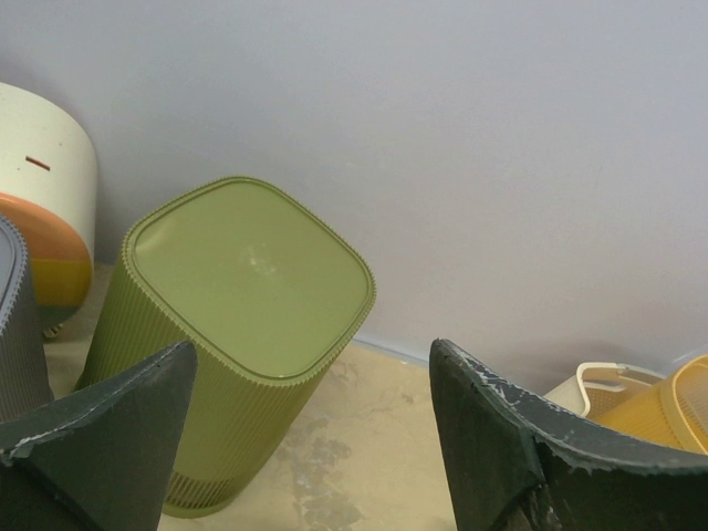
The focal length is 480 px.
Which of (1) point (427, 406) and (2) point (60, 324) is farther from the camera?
(1) point (427, 406)

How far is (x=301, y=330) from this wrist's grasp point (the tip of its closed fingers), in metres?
0.255

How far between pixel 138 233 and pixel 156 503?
12.28 inches

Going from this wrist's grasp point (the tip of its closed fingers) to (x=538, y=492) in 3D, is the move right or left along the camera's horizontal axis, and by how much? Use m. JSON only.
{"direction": "right", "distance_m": 0.040}

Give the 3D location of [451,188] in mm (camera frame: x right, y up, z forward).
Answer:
(124, 98, 611)

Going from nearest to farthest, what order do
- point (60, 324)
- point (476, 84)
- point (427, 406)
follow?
point (476, 84) → point (60, 324) → point (427, 406)

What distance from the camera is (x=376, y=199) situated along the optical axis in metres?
0.622

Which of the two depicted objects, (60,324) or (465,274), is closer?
(60,324)

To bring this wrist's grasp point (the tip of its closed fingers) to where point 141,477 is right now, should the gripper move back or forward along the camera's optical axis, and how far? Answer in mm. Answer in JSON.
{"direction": "back", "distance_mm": 47}

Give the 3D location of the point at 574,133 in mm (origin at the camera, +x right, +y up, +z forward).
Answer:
(255, 153, 557)

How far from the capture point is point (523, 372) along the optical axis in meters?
0.899

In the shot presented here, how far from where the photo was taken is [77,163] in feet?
1.672

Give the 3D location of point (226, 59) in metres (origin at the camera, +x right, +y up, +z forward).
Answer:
(-0.134, 0.217, 0.496)

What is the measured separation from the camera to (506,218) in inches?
25.36

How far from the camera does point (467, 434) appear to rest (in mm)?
108

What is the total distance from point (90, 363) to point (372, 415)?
0.422m

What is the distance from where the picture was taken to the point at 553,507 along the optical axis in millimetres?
68

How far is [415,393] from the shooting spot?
808mm

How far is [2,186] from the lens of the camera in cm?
40.5

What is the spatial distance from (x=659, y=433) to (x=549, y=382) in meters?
0.336

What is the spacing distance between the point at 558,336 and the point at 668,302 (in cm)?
17.3

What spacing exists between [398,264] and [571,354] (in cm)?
39.5

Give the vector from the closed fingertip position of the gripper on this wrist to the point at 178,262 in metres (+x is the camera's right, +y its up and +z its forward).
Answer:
(-0.132, 0.028, 0.239)

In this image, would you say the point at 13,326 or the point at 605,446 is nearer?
the point at 605,446

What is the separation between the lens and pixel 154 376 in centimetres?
10.9

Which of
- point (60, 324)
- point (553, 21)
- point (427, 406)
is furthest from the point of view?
point (427, 406)

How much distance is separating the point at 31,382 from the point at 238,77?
0.358 metres
